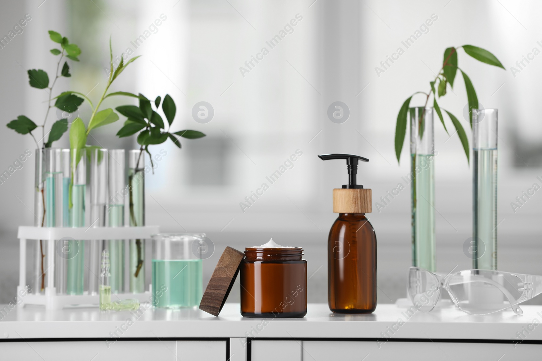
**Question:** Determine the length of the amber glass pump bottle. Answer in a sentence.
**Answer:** Measured along its longest side, the amber glass pump bottle is about 15.1 centimeters.

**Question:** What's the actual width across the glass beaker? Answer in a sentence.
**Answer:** Measured across, the glass beaker comes to 5.0 centimeters.

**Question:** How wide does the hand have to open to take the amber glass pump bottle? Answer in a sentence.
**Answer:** The span of the amber glass pump bottle from edge to edge is 4.5 centimeters.

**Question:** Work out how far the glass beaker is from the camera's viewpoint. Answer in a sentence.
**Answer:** The glass beaker has a depth from the camera of 75.4 centimeters.

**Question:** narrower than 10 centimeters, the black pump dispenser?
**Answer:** yep

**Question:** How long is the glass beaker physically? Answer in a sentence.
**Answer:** Lengthwise, the glass beaker comes in at around 7.5 centimeters.

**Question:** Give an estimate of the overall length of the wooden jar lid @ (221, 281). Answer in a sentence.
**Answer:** The real-world length of the wooden jar lid @ (221, 281) comes to approximately 6.3 centimeters.

